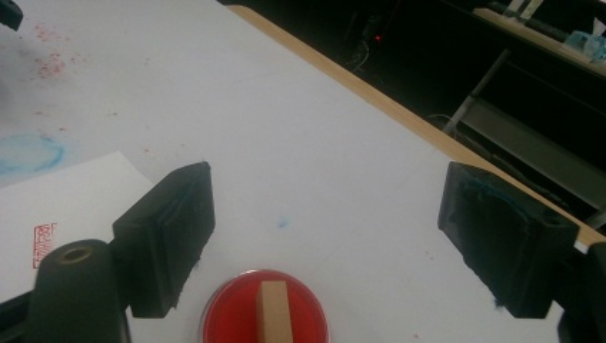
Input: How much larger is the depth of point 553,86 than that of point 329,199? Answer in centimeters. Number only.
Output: 101.2
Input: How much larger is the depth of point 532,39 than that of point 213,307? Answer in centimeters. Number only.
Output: 85.8
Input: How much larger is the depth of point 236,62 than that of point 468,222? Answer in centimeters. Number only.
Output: 35.7
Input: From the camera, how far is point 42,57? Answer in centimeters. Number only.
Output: 32.8
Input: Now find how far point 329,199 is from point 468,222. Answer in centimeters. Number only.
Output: 21.5
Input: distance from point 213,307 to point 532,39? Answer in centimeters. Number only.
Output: 130.5
